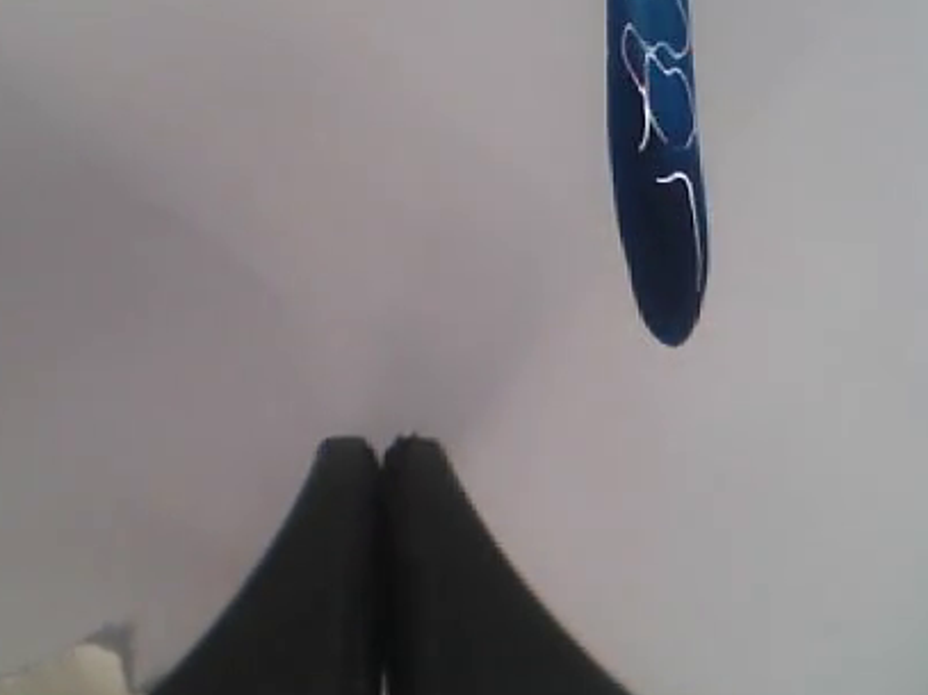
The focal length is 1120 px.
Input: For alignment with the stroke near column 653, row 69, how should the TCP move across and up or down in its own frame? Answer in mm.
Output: Right: 44 millimetres, then up: 32 millimetres
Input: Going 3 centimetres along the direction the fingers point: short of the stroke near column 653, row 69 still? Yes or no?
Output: Yes
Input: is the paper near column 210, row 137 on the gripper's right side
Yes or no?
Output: No
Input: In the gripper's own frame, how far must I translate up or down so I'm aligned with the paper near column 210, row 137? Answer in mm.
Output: Up: 32 millimetres
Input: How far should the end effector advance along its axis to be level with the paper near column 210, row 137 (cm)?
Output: Roughly 3.6 centimetres
